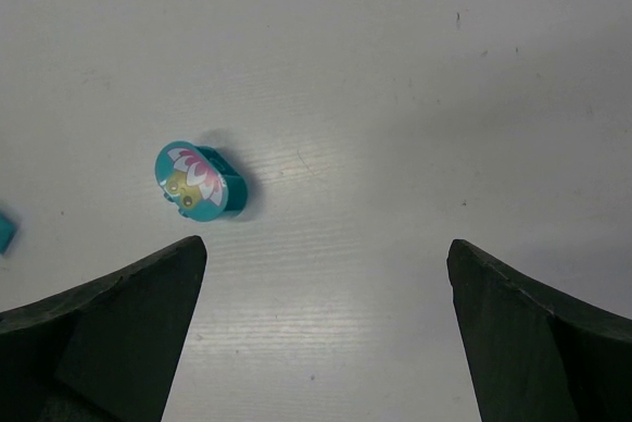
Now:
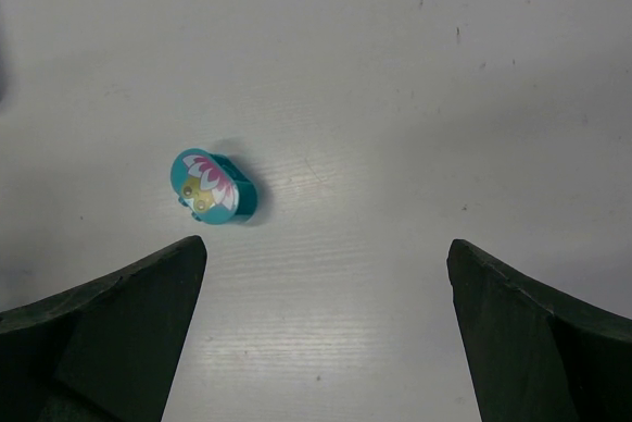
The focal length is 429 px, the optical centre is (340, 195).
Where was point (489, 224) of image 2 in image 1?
[489, 220]
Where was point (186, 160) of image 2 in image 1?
[171, 153]
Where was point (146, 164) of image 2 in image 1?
[129, 157]
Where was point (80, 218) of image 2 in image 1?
[61, 213]
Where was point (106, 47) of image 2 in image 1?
[84, 31]
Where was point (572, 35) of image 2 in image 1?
[579, 21]
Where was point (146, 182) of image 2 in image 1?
[129, 175]
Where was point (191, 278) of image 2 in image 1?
on the gripper
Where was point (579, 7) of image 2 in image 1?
out of view
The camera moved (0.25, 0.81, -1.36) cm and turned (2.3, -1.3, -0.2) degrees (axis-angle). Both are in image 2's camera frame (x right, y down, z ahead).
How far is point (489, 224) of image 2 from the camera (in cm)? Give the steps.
In image 1: (489, 220)
Lens distortion: small
Without the rotation = (489, 220) rotated by (-2.3, 1.3, 0.2) degrees = (500, 238)
Parallax in y = 238 - 224 = 14 px
Pixels from centre = 238 - 195 = 43 px
Depth = (focal length * move down - pixels from centre * move ahead) / parallax = (429 * 0.81 - 43 * (-1.36)) / 14 = (347.49 - (-58.48)) / 14 = 405.97 / 14 = 29.0 cm
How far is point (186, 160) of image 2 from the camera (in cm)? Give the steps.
In image 1: (171, 153)
Lens distortion: small
Without the rotation = (171, 153) rotated by (-2.3, 1.3, 0.2) degrees = (183, 170)
Parallax in y = 170 - 160 = 10 px
Pixels from centre = 170 - 195 = -25 px
Depth = (focal length * move down - pixels from centre * move ahead) / parallax = (429 * 0.81 - (-25) * (-1.36)) / 10 = (347.49 - 34) / 10 = 313.49 / 10 = 31.3 cm
